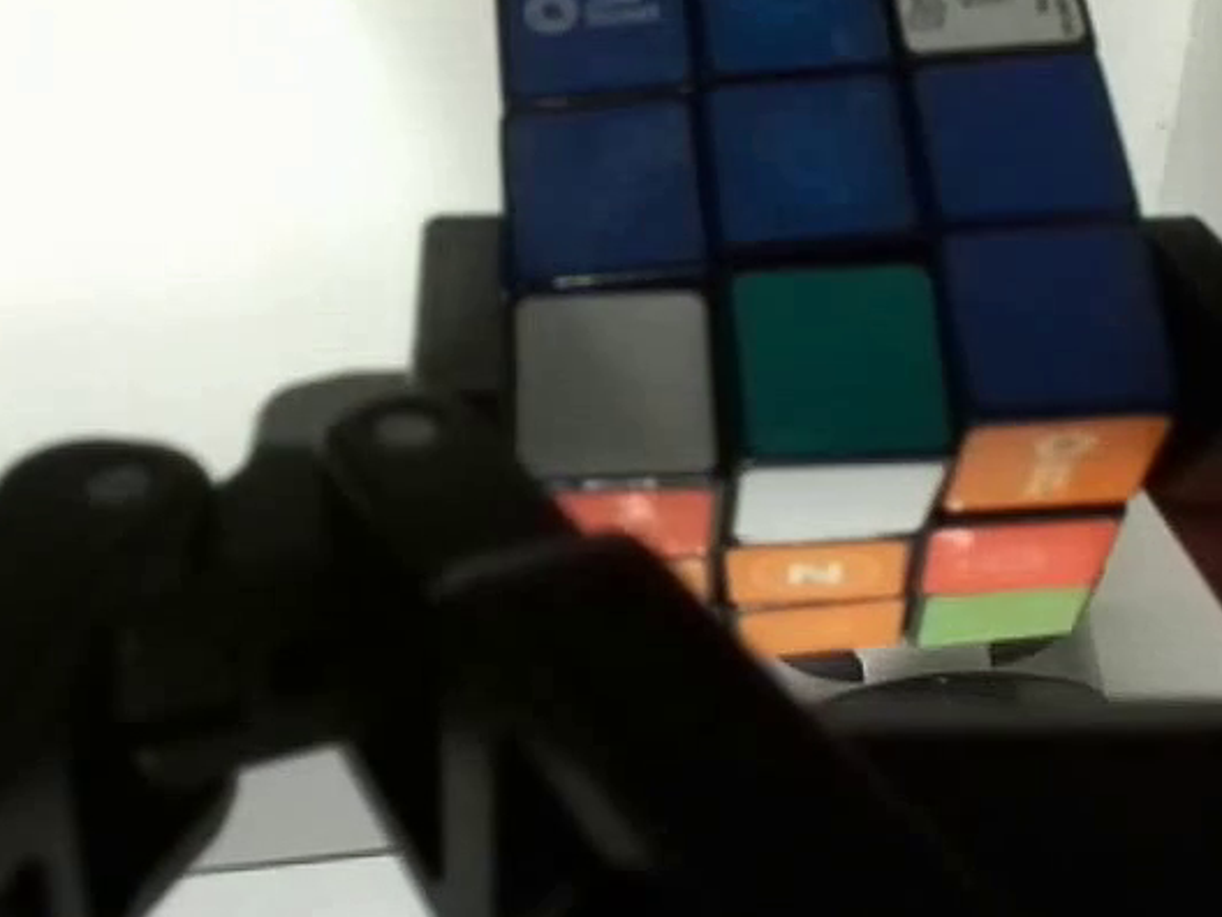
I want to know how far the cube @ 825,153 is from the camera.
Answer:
16 centimeters.
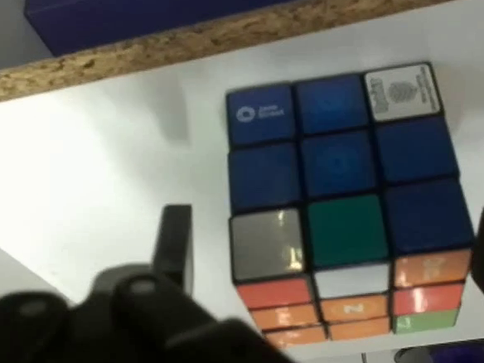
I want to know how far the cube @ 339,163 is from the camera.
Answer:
16 centimeters.
